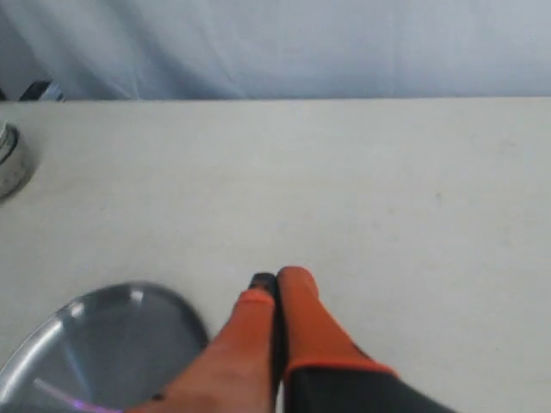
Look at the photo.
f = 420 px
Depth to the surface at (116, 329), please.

~47.4 cm

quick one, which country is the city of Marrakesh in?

Morocco

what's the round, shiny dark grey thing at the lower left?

It looks like a metal plate or shallow dish.

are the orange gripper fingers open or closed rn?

They look closed, with the tips together.

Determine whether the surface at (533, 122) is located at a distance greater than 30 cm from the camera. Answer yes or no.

yes

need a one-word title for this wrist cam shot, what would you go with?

Gripper

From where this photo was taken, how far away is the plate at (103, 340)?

~46.9 cm

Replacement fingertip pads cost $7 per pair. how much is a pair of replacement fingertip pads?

A pair costs $7.

